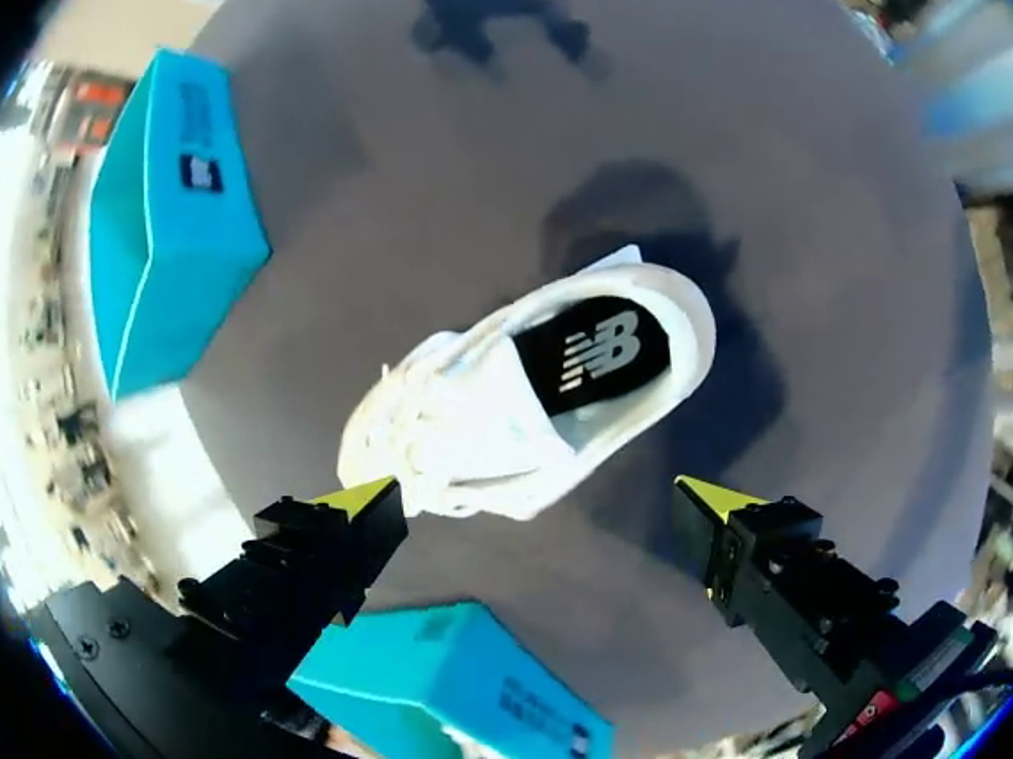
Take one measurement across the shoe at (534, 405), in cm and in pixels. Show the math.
True size ≈ 9.2 cm
Edges: (476, 324), (586, 477)
Size in the image = √((586 − 476)² + (477 − 324)²) = 188 px
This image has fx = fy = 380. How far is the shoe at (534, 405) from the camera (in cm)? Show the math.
Depth = focal length × true size ÷ size in the image = 380 × 9.2 ÷ 188 = 18.6 cm
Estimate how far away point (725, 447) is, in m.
0.253
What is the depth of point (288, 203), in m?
0.289
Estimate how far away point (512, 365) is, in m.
0.170
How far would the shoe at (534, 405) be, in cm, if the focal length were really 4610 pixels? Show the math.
Depth = focal length × true size ÷ size in the image = 4610 × 9.2 ÷ 188 = 225.6 cm
